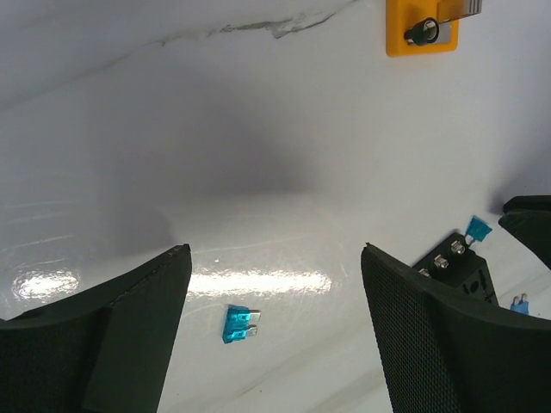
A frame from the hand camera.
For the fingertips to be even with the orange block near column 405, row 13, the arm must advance 3.6 in.
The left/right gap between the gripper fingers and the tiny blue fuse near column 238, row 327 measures 0.5 in to the left.
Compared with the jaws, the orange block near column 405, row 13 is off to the right.
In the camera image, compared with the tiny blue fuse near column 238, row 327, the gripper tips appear higher.
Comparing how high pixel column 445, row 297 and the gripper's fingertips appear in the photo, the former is lower.
